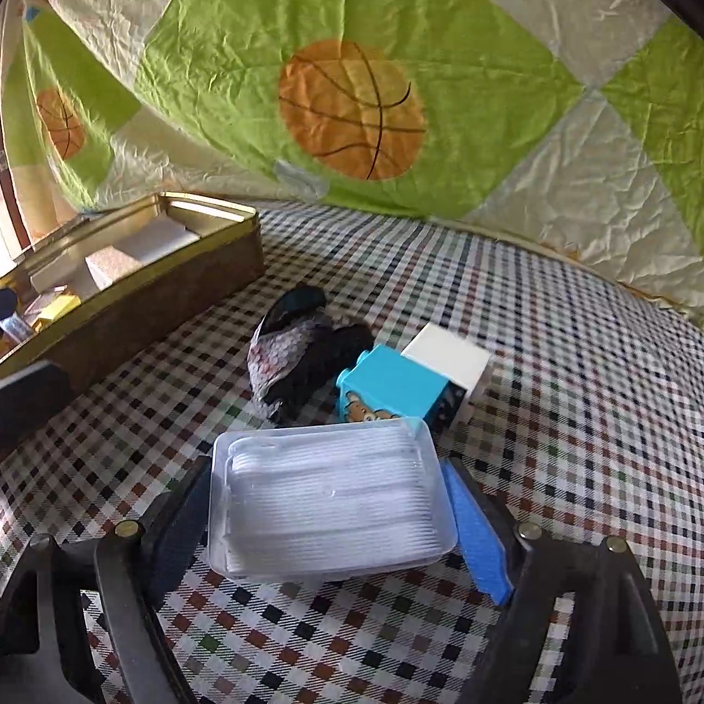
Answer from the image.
- If a cloth is pulled across the picture starting from the left edge, which gets covered first: the white brick at (x=448, y=359) or the grey-and-black patterned pouch?
- The grey-and-black patterned pouch.
- As a shutter curtain closes across the frame starting from the left, which is hidden last, the white brick at (x=448, y=359) or the grey-and-black patterned pouch?
- The white brick.
